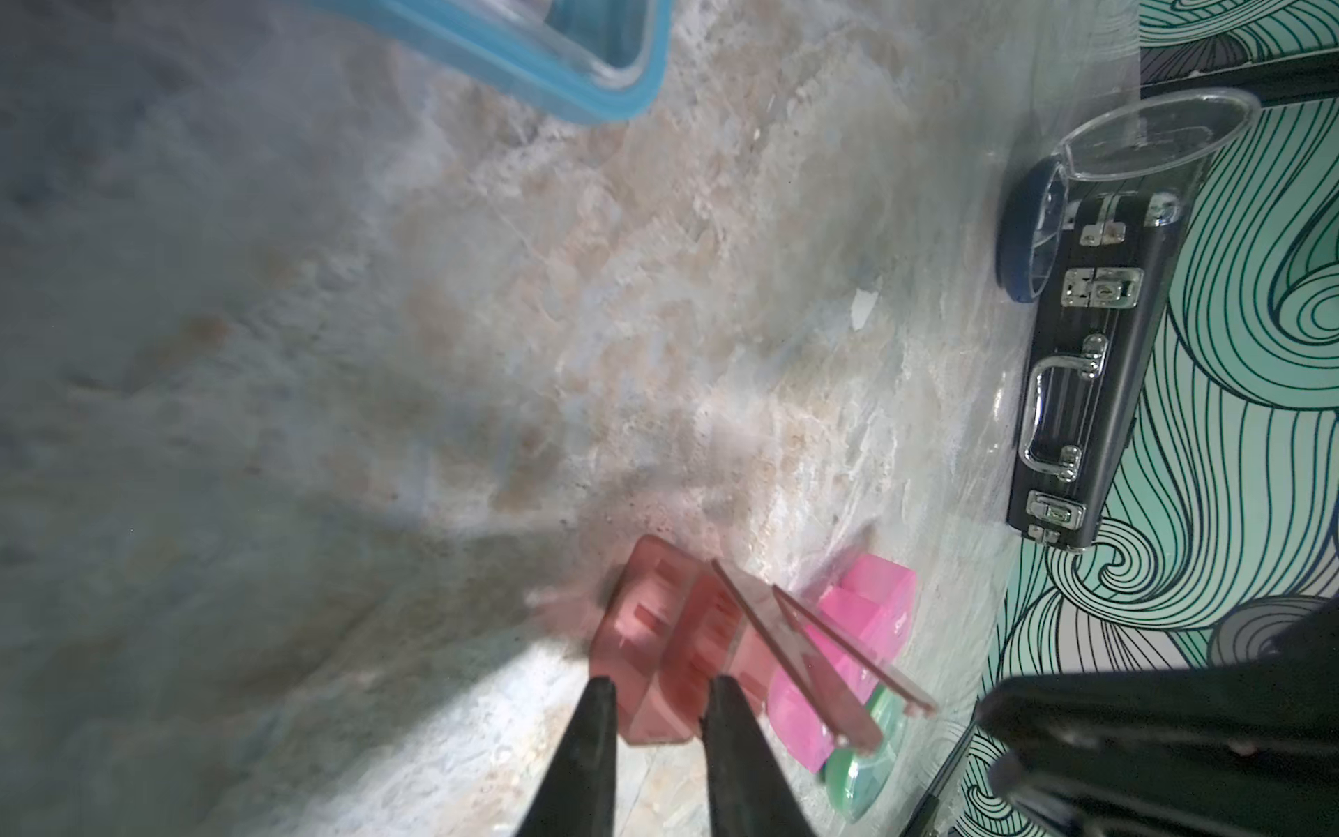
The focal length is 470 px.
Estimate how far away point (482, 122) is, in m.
0.075
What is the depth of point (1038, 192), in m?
0.248
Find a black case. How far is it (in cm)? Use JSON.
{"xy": [1123, 231], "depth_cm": 31.1}
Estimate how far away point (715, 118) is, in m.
0.107
